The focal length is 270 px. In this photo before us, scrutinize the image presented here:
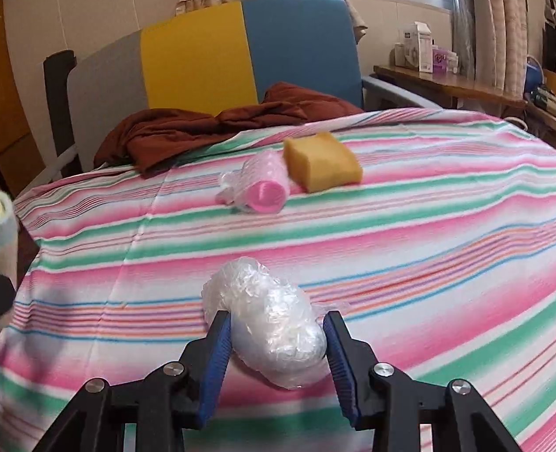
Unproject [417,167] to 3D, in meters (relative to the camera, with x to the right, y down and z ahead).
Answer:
(0.159, -0.069, 0.274)

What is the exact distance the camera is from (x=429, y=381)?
9.9cm

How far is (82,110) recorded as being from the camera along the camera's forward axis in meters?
0.788

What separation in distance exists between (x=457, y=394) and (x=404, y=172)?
25.3 cm

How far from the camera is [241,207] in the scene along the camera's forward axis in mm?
226

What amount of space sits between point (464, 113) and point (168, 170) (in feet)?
1.719

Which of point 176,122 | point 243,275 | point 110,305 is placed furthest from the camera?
point 176,122

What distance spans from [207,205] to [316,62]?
796 mm

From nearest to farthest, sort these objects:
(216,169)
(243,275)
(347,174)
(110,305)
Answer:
(243,275)
(110,305)
(347,174)
(216,169)

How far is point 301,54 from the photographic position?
2.566 ft

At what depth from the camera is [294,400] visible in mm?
104

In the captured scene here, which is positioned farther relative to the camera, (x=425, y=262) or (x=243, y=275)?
(x=425, y=262)

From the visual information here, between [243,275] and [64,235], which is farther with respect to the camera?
[64,235]

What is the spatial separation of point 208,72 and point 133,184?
2.152 ft

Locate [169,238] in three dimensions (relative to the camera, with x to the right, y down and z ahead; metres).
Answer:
(-0.091, 0.010, 0.215)

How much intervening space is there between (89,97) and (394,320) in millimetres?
1166

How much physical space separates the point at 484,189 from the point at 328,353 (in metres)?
0.258

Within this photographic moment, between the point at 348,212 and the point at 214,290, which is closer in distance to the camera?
the point at 214,290

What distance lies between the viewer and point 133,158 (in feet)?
1.199

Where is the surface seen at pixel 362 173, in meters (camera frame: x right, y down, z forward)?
(0.082, -0.052, 0.252)

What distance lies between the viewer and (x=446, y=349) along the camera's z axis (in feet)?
0.365

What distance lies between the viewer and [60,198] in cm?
35.1

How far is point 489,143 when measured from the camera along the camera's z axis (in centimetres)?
32.6
